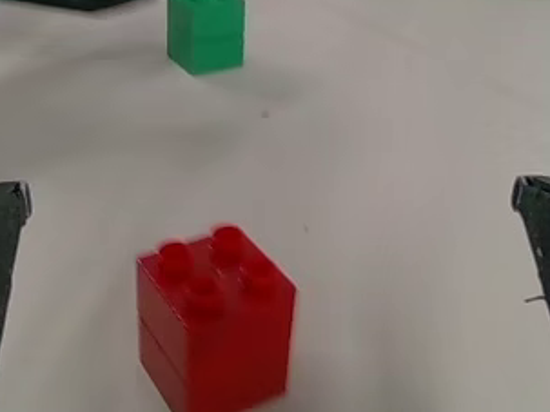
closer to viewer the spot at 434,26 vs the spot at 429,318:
the spot at 429,318
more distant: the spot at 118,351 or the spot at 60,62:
the spot at 60,62
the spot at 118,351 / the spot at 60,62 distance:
20.6 cm
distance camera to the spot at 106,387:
19.8 cm
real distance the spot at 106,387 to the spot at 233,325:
4.8 cm
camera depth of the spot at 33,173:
28.0 cm
